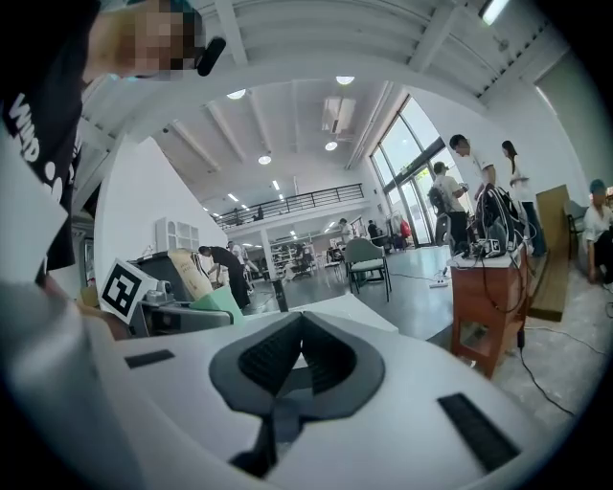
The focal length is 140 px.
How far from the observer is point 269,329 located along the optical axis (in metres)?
0.08

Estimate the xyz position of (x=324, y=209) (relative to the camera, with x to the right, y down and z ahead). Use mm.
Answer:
(807, -1466, 6246)

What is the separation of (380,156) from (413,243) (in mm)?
3673

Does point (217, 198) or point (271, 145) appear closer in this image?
point (271, 145)

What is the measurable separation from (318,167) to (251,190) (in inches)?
137.45

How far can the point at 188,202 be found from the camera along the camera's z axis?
9.062 ft

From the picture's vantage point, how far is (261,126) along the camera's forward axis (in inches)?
176.71

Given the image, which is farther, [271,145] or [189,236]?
[271,145]

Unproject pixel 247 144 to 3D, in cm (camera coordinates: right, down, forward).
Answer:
(-249.5, -422.1, 526.5)

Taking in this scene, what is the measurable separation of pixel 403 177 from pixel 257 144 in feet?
19.61

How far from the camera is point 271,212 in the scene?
6.71 metres

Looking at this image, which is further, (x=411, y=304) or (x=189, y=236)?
(x=189, y=236)

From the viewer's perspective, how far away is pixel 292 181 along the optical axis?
677.6 centimetres

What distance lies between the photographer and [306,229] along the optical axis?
6777 mm

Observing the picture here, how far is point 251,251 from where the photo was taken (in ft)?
21.03

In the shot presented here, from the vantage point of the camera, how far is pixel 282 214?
20.778 ft

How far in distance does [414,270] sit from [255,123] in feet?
22.07
